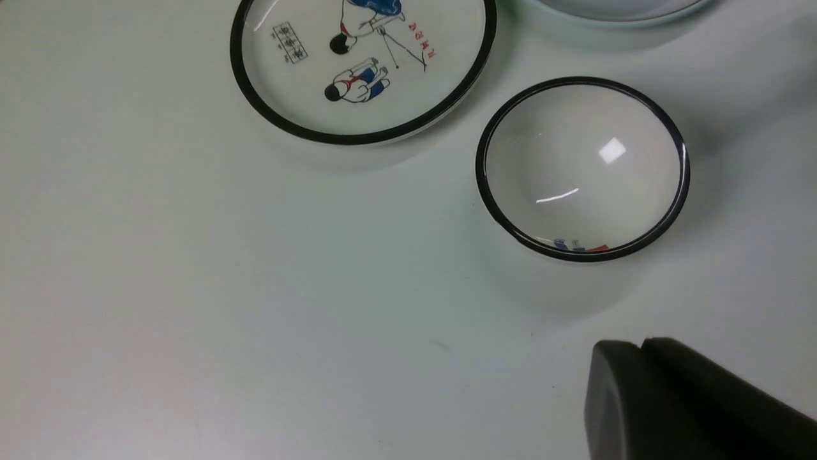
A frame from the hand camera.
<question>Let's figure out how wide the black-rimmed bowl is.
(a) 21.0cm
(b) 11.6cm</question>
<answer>(b)</answer>
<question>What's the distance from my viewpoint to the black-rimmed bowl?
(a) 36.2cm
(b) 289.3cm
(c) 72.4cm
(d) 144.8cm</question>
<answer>(a)</answer>
